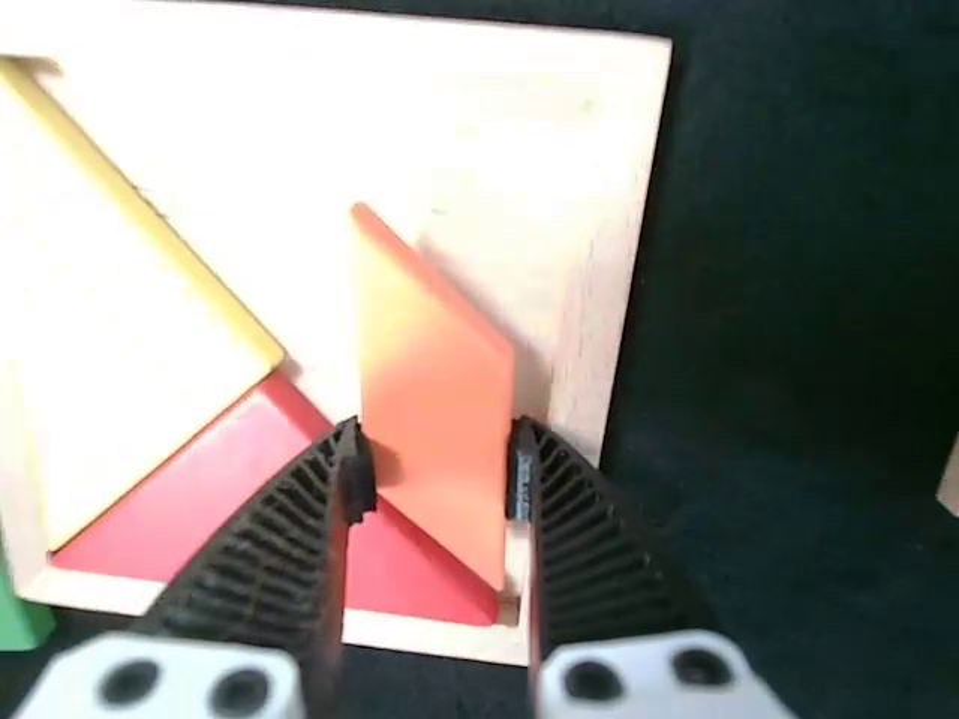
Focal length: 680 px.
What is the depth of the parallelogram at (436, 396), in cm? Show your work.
True span ~ 2.7 cm
Endpoints: (363, 400), (513, 393)
Span in pixels = sqrt((513 - 363)**2 + (400 - 393)**2) = 150 px
Depth = focal length * true span / span in pixels = 680 * 2.7 / 150 = 12.2 cm
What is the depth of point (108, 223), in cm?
12.6
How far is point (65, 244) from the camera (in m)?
0.129
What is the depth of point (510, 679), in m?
0.162
